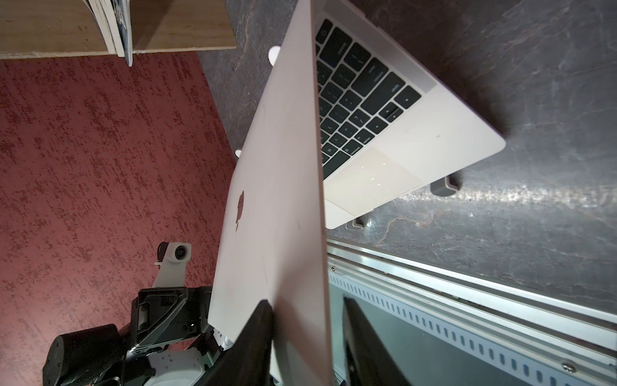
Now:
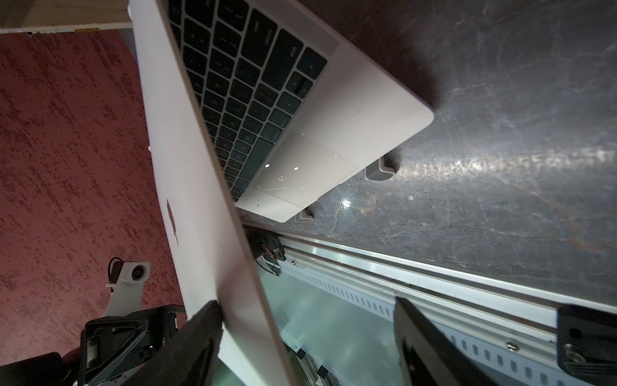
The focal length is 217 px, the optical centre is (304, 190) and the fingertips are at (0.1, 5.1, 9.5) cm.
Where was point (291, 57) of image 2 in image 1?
[391, 92]
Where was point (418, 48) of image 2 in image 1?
[494, 88]
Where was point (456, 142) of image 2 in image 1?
[523, 169]
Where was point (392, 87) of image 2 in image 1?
[473, 119]
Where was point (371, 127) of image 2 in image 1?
[445, 149]
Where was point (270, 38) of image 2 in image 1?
[379, 77]
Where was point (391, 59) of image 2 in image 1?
[467, 95]
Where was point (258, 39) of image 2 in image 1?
[370, 77]
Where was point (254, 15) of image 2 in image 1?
[373, 61]
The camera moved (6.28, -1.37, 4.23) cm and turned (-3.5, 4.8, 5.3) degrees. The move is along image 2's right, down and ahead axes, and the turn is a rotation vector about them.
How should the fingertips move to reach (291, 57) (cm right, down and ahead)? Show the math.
Same point in image 1: (391, 92)
Lens distortion: small
With the camera's turn undone = (391, 92) rotated by (3.5, -4.8, -5.3) degrees = (363, 72)
Shift in x = 363 − 291 = 72 px
Pixels from centre = 363 − 304 = 59 px
Depth = (focal length × move right − pixels from centre × move ahead) ÷ shift = (217 × 6.28 − 59 × 4.23) ÷ 72 = (1362.76 − 249.57) ÷ 72 = 1113.19 ÷ 72 = 15.5 cm
Right of the camera ≈ -1.0 cm
Down from the camera ≈ -8.9 cm
From the fingertips = (right, down, depth) − fingertips = (-1.0, -8.9, 15.5) − (0.1, 5.1, 9.5) = (-1.1, -14.0, 6.0) cm
Between the fingers? no
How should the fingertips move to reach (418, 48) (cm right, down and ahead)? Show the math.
Same point in image 1: (494, 88)
Lens distortion: small
With the camera's turn undone = (494, 88) rotated by (3.5, -4.8, -5.3) degrees = (459, 63)
Shift in x = 459 − 418 = 41 px
Pixels from centre = 459 − 304 = 155 px
Depth = (focal length × move right − pixels from centre × move ahead) ÷ shift = (217 × 6.28 − 155 × 4.23) ÷ 41 = (1362.76 − 655.65) ÷ 41 = 707.11 ÷ 41 = 17.2 cm
Right of the camera ≈ 9.1 cm
Down from the camera ≈ -10.5 cm
From the fingertips = (right, down, depth) − fingertips = (9.1, -10.5, 17.2) − (0.1, 5.1, 9.5) = (9.0, -15.6, 7.7) cm
Between the fingers? no
